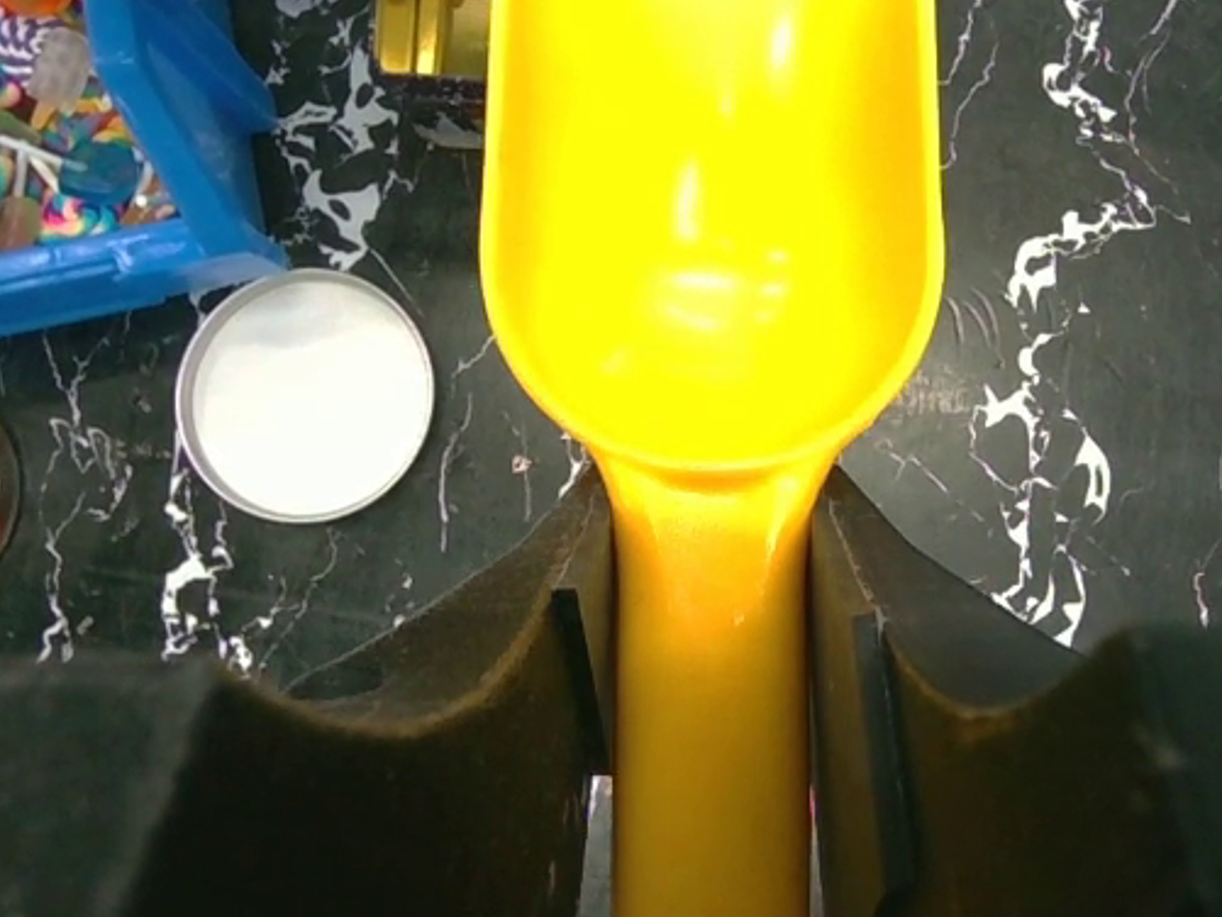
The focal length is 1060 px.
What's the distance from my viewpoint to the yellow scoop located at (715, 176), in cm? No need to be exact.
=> 15 cm
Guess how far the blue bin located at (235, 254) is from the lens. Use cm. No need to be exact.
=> 32 cm
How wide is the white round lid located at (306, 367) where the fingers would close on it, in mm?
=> 86 mm
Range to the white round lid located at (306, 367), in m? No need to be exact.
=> 0.36 m
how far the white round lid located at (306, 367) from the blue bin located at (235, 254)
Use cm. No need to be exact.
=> 6 cm
